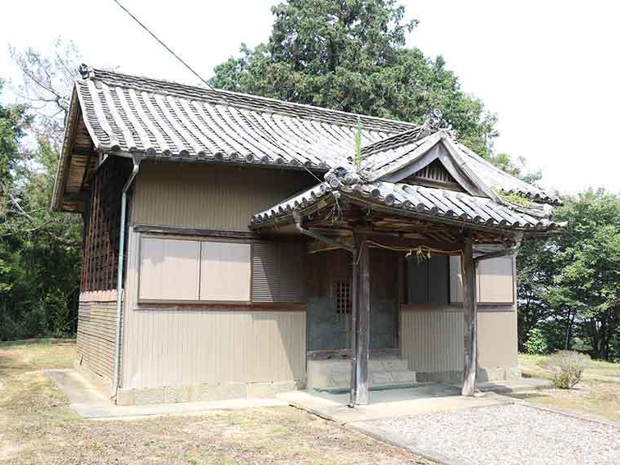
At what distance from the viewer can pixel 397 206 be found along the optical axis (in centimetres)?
758

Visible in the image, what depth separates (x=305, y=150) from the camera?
430 inches

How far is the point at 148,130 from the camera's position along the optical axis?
32.0ft

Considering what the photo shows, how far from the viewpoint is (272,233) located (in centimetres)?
1015

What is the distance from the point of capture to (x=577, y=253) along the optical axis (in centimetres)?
2611

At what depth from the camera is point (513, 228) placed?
8685mm

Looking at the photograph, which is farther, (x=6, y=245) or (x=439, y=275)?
(x=6, y=245)

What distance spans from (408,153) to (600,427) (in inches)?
178

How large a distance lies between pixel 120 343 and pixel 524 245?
78.3ft

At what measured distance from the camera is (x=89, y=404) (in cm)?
904

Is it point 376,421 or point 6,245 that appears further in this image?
point 6,245

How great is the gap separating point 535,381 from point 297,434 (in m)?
6.86

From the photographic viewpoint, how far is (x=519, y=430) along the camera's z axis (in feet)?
23.8

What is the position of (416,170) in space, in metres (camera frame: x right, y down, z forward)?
(1.61, -0.95, 8.82)

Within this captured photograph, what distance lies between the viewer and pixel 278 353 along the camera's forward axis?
1010 cm

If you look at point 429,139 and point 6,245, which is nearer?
point 429,139

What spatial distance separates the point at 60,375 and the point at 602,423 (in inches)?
426

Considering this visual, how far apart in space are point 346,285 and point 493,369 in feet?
12.8

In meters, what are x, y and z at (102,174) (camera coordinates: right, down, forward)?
(-4.50, -1.27, 12.61)

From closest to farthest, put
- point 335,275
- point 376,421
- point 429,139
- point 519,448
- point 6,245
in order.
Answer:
point 519,448
point 376,421
point 429,139
point 335,275
point 6,245

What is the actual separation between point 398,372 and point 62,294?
65.7ft

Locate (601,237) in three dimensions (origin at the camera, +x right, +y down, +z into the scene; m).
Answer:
(12.87, 0.22, 25.70)

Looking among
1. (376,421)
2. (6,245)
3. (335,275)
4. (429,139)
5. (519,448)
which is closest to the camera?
(519,448)
